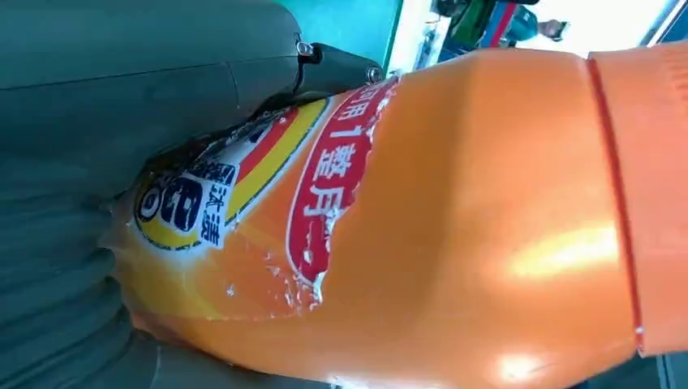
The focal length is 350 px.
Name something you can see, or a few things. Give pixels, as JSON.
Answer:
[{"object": "bottle", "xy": [454, 234]}]

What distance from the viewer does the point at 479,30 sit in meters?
1.775
